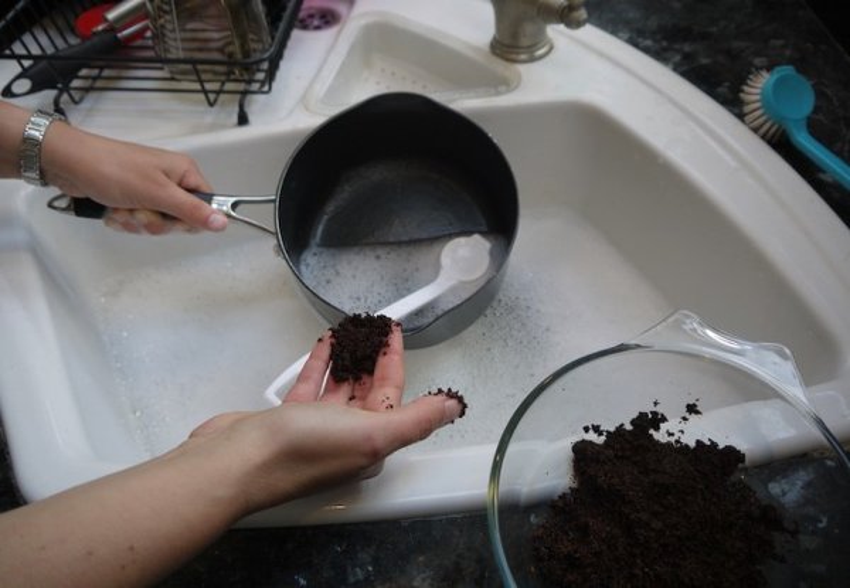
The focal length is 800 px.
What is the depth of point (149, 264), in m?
0.672
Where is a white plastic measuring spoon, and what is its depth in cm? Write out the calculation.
Location: (449, 274)
Endpoints: (265, 396), (489, 242)
Size in the image = √((489 - 265)² + (396 - 242)²) = 272 px
Real size ≈ 20.6 cm
Distance from the camera = focal length · real size / size in the image = 800 · 20.6 / 272 = 60.6 cm
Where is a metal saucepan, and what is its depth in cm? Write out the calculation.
Location: (384, 211)
Endpoints: (53, 207), (516, 207)
Size in the image = 516 - 53 = 463 px
Real size ≈ 36.8 cm
Distance from the camera = focal length · real size / size in the image = 800 · 36.8 / 463 = 63.6 cm
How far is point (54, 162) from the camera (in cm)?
55.2
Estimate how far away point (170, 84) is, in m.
0.677
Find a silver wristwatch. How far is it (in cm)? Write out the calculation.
Location: (34, 145)
Endpoints: (27, 182), (43, 111)
Size in the image = √((43 - 27)² + (182 - 111)²) = 73 px
Real size ≈ 5.0 cm
Distance from the camera = focal length · real size / size in the image = 800 · 5.0 / 73 = 54.8 cm
